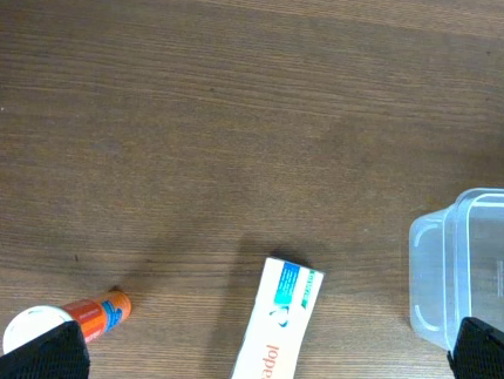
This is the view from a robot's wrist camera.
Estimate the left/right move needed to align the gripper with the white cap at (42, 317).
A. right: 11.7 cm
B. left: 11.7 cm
B

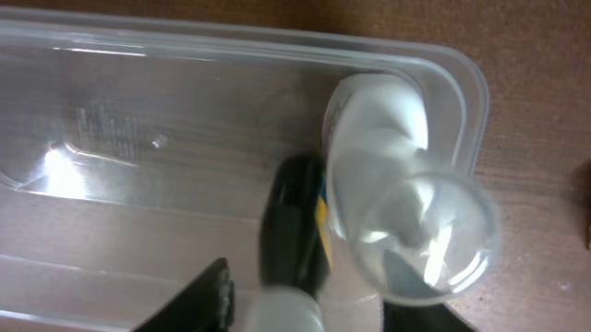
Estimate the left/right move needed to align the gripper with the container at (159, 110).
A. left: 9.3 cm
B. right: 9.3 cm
A

